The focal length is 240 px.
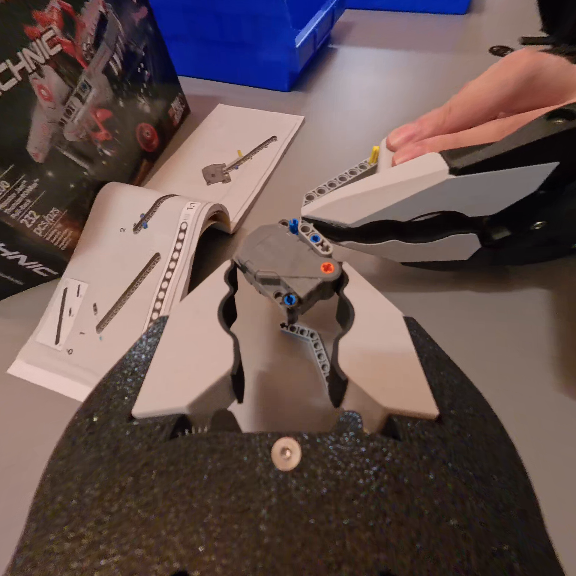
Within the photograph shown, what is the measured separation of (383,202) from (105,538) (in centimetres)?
12.8

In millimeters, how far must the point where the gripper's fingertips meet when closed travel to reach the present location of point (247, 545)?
127

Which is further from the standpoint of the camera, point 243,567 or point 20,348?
point 20,348

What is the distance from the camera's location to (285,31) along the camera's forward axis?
27.9cm

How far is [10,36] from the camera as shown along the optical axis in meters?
0.155

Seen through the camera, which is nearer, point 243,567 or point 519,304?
point 243,567

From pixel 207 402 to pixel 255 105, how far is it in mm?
390

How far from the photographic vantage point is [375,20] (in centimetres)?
43.1

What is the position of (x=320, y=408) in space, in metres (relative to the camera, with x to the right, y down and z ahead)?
(0.022, 0.082, 0.165)

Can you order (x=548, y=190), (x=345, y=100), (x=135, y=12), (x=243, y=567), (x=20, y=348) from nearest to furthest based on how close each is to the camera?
(x=243, y=567) < (x=548, y=190) < (x=20, y=348) < (x=135, y=12) < (x=345, y=100)

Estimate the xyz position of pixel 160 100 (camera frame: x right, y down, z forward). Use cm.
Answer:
(-14.8, -21.9, 28.1)

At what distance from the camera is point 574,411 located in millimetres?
154

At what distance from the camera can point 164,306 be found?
0.180m

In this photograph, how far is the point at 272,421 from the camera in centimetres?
16.4

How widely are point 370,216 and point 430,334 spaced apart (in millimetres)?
119

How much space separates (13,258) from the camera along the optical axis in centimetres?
19.2

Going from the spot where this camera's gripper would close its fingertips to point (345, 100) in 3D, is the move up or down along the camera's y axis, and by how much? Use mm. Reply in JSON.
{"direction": "up", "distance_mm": 236}

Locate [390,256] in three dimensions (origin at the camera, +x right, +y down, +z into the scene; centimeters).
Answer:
(6.1, -1.9, 14.2)

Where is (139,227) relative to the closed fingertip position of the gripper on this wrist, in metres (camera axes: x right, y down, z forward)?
(-0.125, -0.037, 0.050)

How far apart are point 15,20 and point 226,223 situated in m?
0.177

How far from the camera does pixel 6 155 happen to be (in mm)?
162

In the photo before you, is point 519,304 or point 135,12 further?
point 135,12

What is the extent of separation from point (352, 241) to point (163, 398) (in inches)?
4.32

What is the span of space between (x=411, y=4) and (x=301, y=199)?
507 millimetres

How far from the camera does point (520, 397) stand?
160mm

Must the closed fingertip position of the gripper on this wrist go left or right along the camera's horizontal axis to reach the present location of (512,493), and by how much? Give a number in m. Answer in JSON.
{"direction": "right", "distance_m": 0.045}

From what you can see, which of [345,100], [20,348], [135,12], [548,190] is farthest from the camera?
[345,100]
